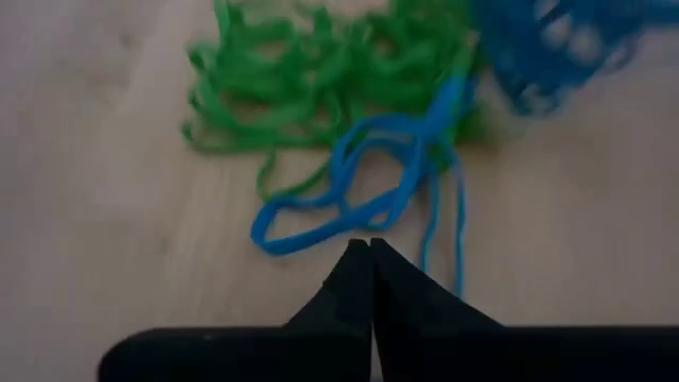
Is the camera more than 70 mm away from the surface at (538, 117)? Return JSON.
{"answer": true}
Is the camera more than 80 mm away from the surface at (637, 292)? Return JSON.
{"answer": true}
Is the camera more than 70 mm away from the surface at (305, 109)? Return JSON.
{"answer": true}
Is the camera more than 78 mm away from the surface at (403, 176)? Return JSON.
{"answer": true}
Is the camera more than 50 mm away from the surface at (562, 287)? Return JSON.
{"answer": true}
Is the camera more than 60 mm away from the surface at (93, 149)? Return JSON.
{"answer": true}
